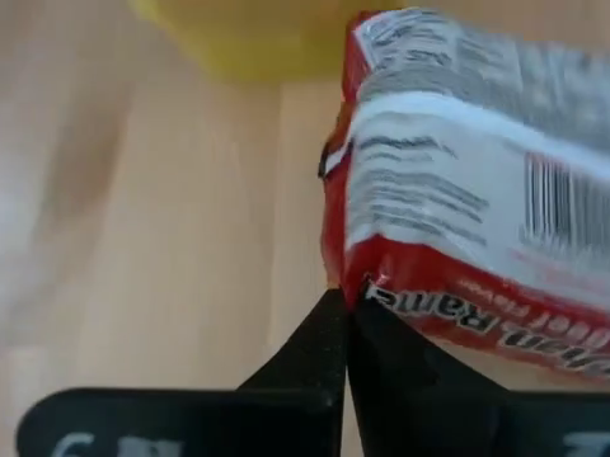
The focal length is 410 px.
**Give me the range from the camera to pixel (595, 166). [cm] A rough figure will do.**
11

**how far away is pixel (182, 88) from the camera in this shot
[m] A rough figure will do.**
0.23

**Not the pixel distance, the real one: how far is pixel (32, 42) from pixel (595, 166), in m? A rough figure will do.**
0.33

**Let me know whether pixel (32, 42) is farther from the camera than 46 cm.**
Nope

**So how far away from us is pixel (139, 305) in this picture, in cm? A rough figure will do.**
18

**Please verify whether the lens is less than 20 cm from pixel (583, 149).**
Yep

